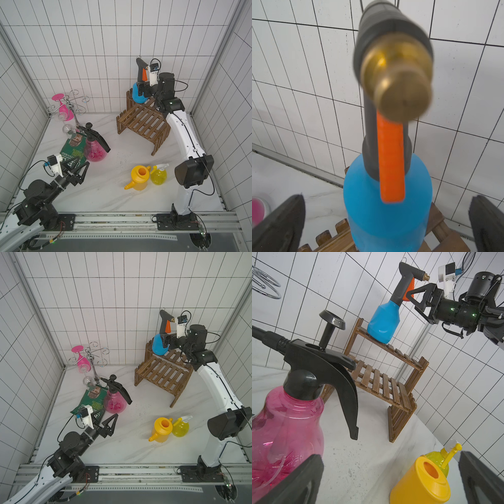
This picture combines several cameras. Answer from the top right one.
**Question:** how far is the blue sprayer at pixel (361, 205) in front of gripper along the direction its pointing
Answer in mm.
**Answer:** 38 mm.

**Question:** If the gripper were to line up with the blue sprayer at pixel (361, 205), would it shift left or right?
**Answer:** Left.

